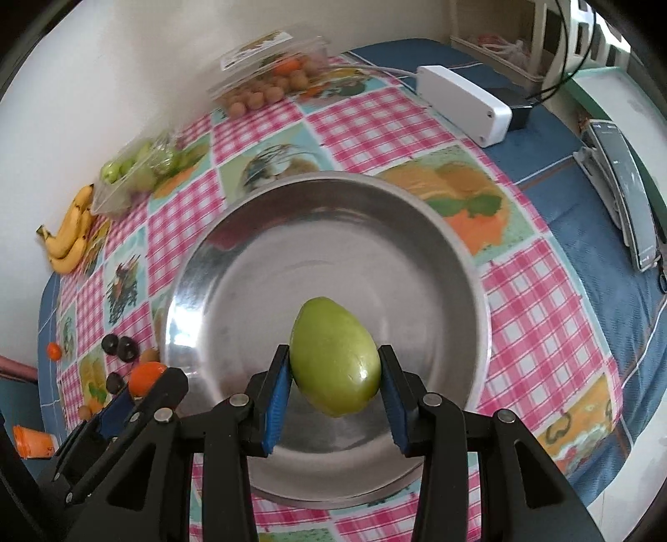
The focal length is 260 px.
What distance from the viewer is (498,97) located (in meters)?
0.165

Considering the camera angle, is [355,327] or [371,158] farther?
[371,158]

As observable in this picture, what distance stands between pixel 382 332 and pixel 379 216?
0.082 meters

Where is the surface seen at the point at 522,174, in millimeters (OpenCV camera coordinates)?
(179, -105, 174)

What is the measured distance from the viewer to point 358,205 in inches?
7.14

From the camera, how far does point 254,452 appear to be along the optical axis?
64mm

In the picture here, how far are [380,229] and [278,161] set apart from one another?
14.0 centimetres

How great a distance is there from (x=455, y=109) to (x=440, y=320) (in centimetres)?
21.3

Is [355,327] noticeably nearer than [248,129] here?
Yes

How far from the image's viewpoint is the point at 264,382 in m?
0.089

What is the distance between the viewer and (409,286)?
6.65 inches

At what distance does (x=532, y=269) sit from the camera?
0.492 feet

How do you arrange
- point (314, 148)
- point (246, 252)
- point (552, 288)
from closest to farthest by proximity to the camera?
point (552, 288) → point (246, 252) → point (314, 148)

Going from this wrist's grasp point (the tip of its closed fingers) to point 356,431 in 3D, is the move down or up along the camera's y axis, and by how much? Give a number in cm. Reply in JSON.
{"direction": "down", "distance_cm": 5.9}

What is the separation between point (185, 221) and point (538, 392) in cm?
36.5

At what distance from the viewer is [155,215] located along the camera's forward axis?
27.0 centimetres

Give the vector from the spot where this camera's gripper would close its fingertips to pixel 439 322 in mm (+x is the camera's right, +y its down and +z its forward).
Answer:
(68, -13, 24)

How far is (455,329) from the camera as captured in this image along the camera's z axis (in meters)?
0.142

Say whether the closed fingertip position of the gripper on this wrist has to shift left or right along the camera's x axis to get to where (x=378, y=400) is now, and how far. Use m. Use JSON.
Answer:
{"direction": "right", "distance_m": 0.029}

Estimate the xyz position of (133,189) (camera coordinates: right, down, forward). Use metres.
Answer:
(-0.292, -0.143, 0.270)

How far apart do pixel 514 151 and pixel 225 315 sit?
1.041ft

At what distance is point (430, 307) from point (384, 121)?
200 mm

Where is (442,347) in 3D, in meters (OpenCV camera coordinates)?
(0.069, 0.038, 0.148)

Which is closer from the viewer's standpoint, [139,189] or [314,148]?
[314,148]

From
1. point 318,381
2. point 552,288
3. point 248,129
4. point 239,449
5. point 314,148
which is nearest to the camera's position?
point 239,449

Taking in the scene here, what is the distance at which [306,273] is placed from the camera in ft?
0.634

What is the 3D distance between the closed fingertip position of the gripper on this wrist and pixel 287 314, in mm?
69
